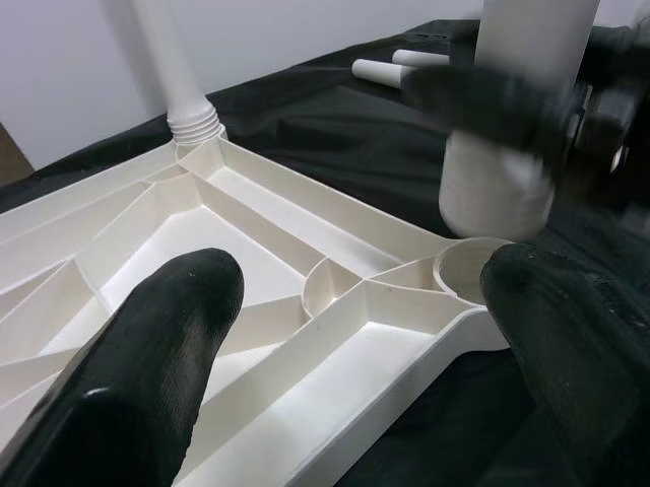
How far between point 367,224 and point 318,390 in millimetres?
111

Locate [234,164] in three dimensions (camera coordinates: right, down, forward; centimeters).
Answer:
(-8.8, -7.3, 37.9)

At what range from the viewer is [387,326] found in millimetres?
214

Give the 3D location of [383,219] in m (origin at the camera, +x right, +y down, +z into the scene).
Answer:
(0.032, -0.015, 0.248)

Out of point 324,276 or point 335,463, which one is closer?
point 335,463

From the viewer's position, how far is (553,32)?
0.115 m

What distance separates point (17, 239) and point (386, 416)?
283 millimetres

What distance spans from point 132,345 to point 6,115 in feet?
1.720

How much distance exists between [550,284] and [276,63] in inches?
25.41

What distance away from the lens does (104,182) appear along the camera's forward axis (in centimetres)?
33.4

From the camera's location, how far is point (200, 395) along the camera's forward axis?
7.8 cm

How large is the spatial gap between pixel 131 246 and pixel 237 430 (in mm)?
190

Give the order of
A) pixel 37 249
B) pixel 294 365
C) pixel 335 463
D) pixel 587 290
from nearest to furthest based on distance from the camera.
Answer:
pixel 587 290 → pixel 335 463 → pixel 294 365 → pixel 37 249

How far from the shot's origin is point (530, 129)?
0.124m

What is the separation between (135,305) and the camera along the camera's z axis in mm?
69

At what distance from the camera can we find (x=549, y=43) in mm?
117

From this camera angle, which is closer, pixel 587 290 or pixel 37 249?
pixel 587 290

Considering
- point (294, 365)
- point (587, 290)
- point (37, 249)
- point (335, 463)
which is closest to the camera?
point (587, 290)

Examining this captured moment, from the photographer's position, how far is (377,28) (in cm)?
75.1

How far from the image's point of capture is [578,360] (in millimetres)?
68

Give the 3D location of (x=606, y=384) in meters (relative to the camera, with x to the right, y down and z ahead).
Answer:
(0.041, 0.021, 0.062)

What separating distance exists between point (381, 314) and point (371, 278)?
2.1 centimetres

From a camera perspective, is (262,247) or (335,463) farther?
(262,247)
